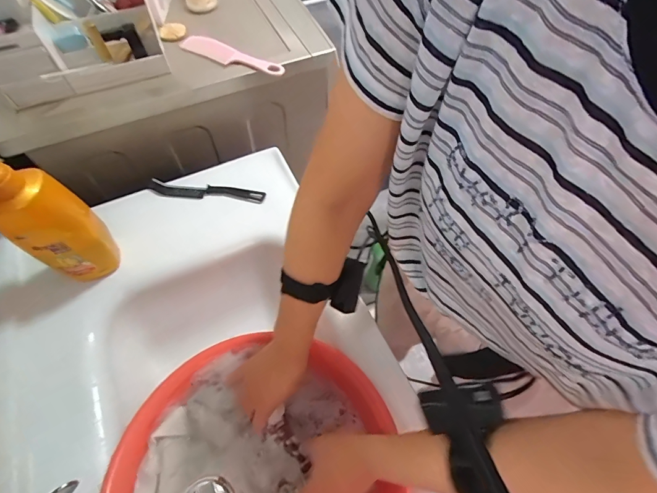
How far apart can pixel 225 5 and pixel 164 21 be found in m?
0.131

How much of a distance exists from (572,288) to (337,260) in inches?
9.58

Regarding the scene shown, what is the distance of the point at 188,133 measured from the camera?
0.667 meters

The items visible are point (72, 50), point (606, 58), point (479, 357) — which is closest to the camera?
point (606, 58)

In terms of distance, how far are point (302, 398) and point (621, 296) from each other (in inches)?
17.48

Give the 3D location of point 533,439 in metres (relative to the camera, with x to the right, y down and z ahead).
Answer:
(0.162, 0.153, 0.295)

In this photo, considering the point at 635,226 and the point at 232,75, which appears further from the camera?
the point at 232,75

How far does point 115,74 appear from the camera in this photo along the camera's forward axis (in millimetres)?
573

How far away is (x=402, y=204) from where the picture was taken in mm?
350

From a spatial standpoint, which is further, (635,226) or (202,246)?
(202,246)

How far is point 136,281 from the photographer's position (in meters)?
0.569

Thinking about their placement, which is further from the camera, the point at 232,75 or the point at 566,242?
the point at 232,75

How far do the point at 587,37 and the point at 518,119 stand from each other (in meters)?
0.044

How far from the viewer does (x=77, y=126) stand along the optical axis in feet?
1.867

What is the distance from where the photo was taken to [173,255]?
0.605 metres

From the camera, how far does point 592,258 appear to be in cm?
19.7

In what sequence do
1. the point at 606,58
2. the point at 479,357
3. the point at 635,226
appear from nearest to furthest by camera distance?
1. the point at 606,58
2. the point at 635,226
3. the point at 479,357

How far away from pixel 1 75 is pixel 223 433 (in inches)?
24.25

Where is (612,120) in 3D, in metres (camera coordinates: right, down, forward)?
(0.128, -0.057, 0.164)

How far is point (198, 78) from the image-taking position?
613 millimetres

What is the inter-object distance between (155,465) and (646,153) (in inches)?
22.78

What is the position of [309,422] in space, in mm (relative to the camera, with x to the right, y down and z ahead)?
(-27, 248, 518)

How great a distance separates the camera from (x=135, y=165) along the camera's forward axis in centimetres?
66.6
